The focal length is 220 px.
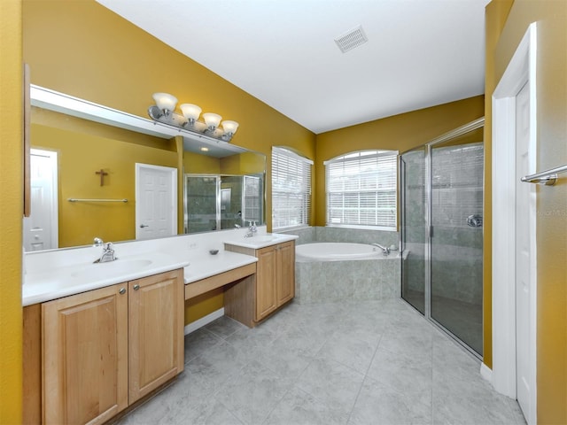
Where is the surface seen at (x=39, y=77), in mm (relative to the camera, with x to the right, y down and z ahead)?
(-1500, -830, 1351)

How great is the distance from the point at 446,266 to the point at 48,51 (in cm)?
392

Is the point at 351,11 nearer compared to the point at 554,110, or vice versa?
the point at 554,110

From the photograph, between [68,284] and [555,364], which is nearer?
[555,364]

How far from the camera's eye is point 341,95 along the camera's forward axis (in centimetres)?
288

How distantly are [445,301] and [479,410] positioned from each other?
1.26 meters

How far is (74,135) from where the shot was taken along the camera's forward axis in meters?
1.48

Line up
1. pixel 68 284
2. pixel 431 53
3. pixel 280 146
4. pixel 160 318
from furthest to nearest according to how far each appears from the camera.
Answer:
pixel 280 146 > pixel 431 53 > pixel 160 318 > pixel 68 284

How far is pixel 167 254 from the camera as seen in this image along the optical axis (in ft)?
6.15

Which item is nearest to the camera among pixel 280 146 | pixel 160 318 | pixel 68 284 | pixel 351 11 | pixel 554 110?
pixel 554 110

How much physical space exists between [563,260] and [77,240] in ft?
8.11

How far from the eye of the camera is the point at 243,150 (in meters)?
2.69

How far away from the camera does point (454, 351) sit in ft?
6.18

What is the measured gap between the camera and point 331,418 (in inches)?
51.2

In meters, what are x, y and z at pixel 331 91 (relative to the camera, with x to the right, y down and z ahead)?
(0.61, -1.53, 2.79)

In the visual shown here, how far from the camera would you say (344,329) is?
7.23 ft

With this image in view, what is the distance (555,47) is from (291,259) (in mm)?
2406

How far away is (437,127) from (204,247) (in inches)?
141

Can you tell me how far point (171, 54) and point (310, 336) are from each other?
2.92 metres

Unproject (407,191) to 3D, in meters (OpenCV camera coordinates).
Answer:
(1.74, -0.29, 3.07)

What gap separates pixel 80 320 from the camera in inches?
42.4

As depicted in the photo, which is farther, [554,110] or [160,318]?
[160,318]

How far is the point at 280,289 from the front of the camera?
8.21ft
